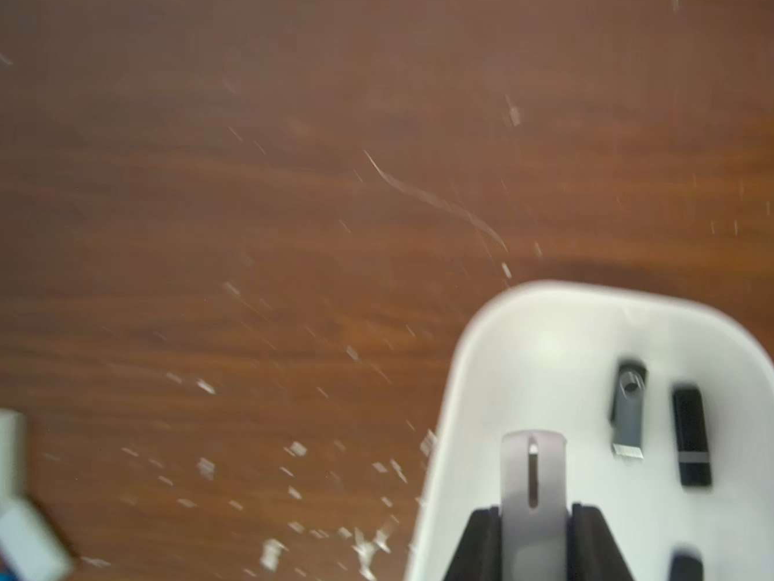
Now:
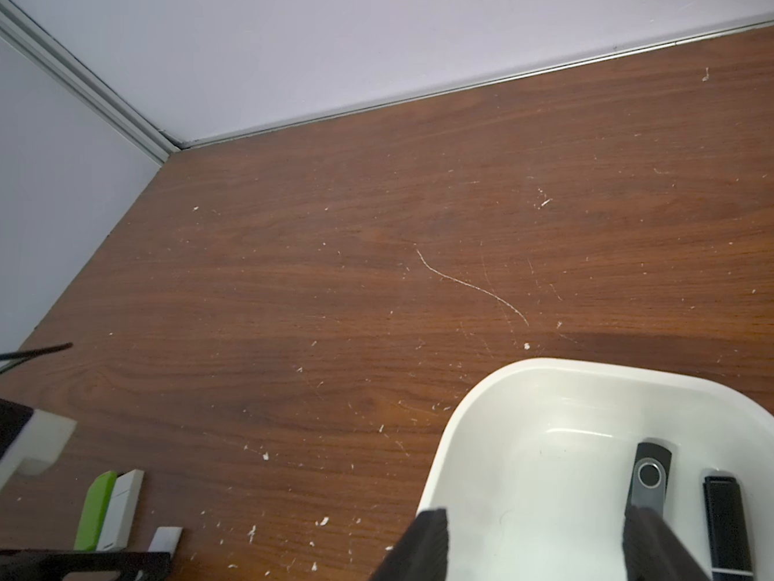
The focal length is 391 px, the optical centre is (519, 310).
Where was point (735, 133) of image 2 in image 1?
[699, 68]
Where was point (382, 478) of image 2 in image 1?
[361, 402]
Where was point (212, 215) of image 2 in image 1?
[37, 72]
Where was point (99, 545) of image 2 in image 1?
out of view
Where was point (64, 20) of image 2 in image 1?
out of view
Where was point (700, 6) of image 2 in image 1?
out of view
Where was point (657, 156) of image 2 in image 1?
[627, 81]
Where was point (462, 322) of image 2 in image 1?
[433, 242]
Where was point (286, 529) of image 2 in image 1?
[251, 460]
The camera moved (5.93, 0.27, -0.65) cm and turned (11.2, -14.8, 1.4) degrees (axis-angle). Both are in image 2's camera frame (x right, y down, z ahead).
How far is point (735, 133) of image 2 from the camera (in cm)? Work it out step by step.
Same point in image 1: (699, 68)
Lens distortion: small, but non-square pixels can throw off triangulation
Estimated depth ~ 34.0 cm
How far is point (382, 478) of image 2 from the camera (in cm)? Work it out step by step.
Same point in image 1: (361, 402)
Lens distortion: small, but non-square pixels can throw off triangulation
Estimated depth ~ 27.1 cm
